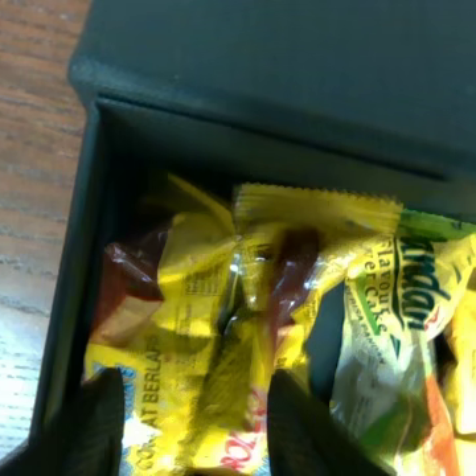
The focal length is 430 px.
Would you say the Apollo packet at (407,277) is to the right of my fingertips?
A) Yes
B) No
Answer:
A)
if the gripper shifts left, is it moving toward the lid at (451,90)?
A) Yes
B) No
Answer:
B)
up or down in the image to move the gripper toward the lid at (451,90)?
A) up
B) down
Answer:
A)
